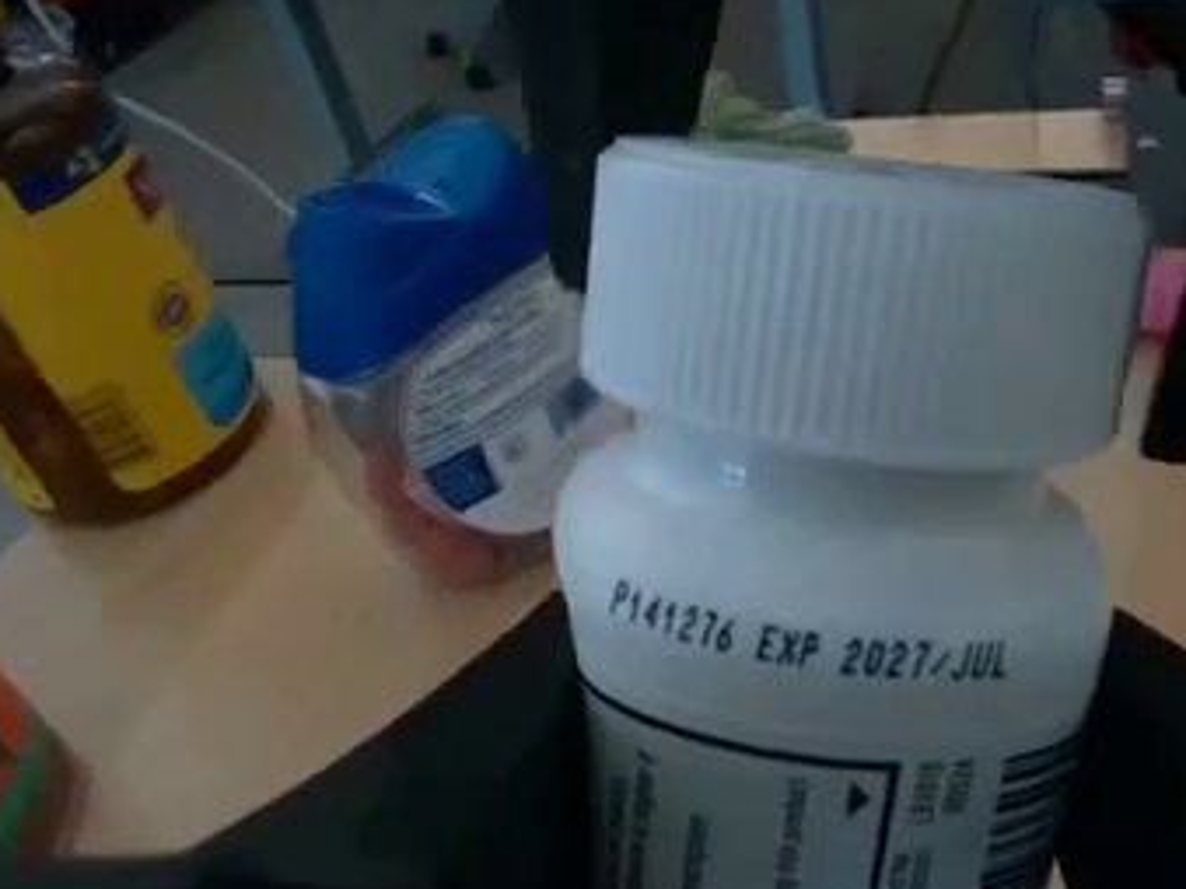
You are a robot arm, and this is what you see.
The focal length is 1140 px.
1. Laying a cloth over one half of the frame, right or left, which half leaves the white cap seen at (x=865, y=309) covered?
right
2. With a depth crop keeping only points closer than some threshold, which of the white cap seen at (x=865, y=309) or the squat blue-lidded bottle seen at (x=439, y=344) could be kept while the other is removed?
the white cap
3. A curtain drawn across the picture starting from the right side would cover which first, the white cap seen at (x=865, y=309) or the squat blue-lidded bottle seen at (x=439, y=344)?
the white cap
